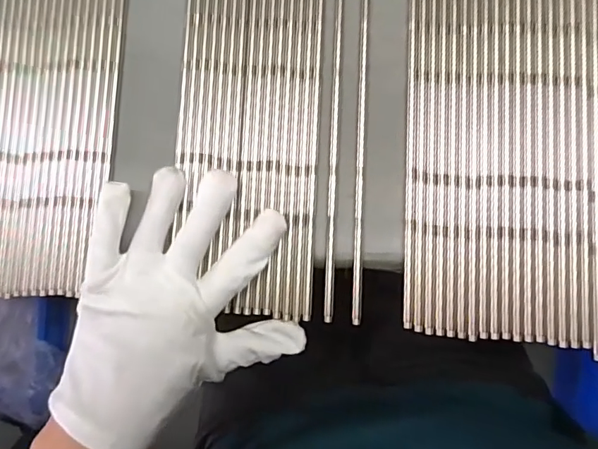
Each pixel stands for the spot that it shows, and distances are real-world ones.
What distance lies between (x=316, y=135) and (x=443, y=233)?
0.314 feet

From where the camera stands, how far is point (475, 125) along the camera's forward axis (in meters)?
0.303

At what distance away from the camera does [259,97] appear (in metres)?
0.314

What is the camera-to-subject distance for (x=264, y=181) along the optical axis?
31.2cm

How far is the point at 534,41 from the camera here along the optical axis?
0.301m

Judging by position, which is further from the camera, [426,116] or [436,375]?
[436,375]

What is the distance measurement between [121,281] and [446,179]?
202 mm

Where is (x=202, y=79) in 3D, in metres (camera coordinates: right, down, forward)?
(-0.062, -0.093, 0.316)

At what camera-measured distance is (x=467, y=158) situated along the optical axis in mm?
302

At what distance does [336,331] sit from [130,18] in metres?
0.343

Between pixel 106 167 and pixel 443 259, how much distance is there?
21.9cm

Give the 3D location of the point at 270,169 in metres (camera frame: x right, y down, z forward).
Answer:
(-0.018, -0.035, 0.312)

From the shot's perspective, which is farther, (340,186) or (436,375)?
(436,375)

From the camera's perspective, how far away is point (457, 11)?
305mm

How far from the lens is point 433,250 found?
11.90 inches

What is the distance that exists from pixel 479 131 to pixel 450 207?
48 millimetres

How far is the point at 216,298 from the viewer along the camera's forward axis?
293 millimetres

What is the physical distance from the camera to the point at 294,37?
12.33 inches

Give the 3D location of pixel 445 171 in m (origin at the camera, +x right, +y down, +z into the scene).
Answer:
(0.086, -0.031, 0.303)

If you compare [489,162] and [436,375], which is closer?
[489,162]

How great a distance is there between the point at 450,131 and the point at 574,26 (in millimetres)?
92
